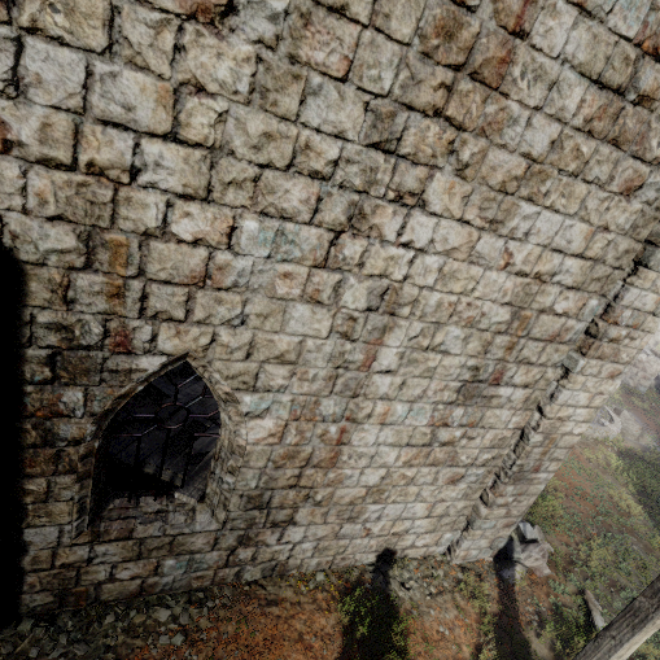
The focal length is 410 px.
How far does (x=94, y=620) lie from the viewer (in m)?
6.51

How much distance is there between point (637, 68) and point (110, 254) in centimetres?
623

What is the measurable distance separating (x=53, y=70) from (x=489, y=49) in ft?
13.2

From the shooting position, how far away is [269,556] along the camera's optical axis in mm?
7585

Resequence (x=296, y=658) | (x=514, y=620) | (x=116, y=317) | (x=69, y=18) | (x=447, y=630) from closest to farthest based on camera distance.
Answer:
(x=69, y=18), (x=116, y=317), (x=296, y=658), (x=447, y=630), (x=514, y=620)

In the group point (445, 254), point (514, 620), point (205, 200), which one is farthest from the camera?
point (514, 620)

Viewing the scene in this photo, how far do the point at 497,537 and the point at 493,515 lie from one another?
0.98 meters

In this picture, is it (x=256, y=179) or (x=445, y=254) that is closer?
(x=256, y=179)

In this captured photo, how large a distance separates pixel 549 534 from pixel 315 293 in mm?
9947

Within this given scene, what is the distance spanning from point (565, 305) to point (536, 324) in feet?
1.84

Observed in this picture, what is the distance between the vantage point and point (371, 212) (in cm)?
476

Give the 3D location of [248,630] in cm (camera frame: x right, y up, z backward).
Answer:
(-136, -500, -700)

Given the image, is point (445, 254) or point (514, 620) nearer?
point (445, 254)

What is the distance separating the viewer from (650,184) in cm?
579

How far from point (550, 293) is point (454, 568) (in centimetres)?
642

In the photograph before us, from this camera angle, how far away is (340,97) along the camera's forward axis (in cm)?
400

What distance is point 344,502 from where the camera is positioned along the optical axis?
745 cm

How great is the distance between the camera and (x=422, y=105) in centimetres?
429

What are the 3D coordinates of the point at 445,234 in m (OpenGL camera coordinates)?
(1.46, 1.22, -5.23)

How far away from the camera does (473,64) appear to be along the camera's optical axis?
423 cm

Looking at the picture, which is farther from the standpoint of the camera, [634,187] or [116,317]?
[634,187]

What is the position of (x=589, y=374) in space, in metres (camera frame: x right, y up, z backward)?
(4.51, -0.75, -7.26)

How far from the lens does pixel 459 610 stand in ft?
27.0
